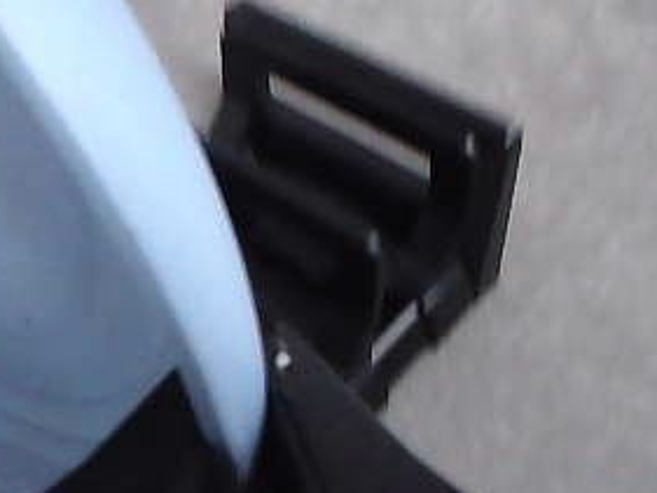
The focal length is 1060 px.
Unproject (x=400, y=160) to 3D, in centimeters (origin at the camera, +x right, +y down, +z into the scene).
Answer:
(2.6, -3.1, 38.1)

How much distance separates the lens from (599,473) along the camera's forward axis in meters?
0.342

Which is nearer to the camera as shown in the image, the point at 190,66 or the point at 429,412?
the point at 429,412

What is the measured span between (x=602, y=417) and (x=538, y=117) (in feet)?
0.454

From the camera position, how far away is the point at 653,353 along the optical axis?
14.57 inches

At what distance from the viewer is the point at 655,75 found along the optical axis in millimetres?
456

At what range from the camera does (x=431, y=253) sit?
14.25 inches

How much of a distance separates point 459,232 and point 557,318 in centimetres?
5.2

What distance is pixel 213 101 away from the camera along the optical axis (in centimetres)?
45.3

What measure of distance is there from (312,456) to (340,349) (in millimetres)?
242

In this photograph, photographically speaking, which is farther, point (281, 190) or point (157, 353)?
point (281, 190)

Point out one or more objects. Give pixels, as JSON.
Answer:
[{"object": "plate rack", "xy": [384, 209]}]

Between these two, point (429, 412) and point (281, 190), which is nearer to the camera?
point (281, 190)

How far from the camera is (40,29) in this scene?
0.074 metres

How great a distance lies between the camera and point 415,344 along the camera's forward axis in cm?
36.3

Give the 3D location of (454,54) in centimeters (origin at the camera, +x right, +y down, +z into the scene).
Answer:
(5.6, -8.5, 46.7)

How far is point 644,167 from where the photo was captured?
16.70 inches

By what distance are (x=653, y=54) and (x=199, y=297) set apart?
0.409m
